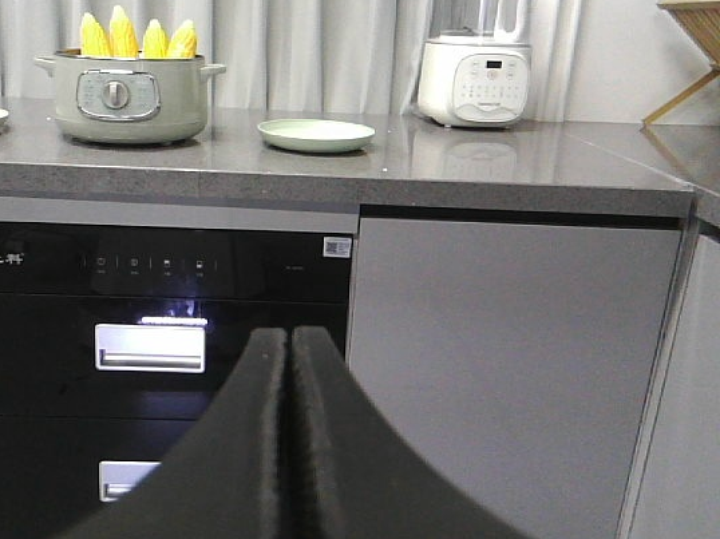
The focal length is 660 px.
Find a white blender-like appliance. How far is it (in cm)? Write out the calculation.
Pixel: (478, 34)
Edges: (428, 28), (527, 35)
Size in the image = √((527 − 428)² + (35 − 28)²) = 99 px
Actual size ≈ 21.8 cm
Depth = focal length × actual size / size in the image = 660 × 21.8 / 99 = 145.3 cm
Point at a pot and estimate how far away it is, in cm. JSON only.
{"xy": [127, 98], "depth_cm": 97.6}
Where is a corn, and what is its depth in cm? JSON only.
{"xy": [151, 42], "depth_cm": 114.2}
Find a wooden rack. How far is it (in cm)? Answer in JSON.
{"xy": [693, 23], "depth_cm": 138.1}
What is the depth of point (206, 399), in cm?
103.4
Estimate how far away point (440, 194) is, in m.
0.927
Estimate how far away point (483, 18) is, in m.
1.347
